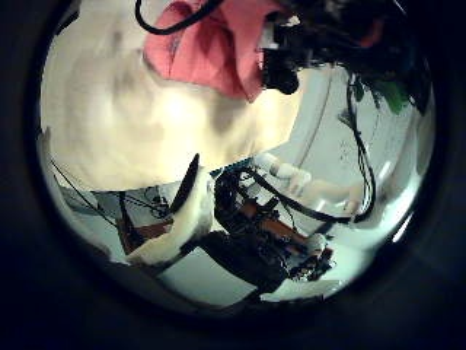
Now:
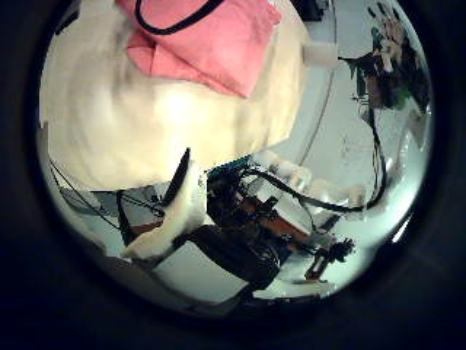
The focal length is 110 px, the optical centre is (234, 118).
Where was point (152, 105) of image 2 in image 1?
[156, 107]
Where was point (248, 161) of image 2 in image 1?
[248, 163]
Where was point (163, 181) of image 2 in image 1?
[165, 183]
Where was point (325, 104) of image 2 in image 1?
[324, 107]
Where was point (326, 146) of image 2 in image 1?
[326, 148]
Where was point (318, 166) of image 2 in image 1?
[317, 167]
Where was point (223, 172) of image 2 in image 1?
[224, 175]
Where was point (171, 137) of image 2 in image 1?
[174, 140]
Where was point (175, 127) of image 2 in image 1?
[179, 130]
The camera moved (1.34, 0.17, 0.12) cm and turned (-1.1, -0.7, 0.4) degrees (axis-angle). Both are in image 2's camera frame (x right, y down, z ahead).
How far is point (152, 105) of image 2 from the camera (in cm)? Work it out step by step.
In image 1: (156, 107)
Lens distortion: too large to triangulate
Depth ≈ 17.7 cm
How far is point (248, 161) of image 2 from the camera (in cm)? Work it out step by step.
In image 1: (248, 163)
Lens distortion: small
Corrected for the turn = (248, 163) rotated by (1.1, 0.7, -0.4) degrees = (250, 161)
Parallax in x = 250 − 248 = 2 px, too small to triangulate
Depth ≈ 58.2 cm
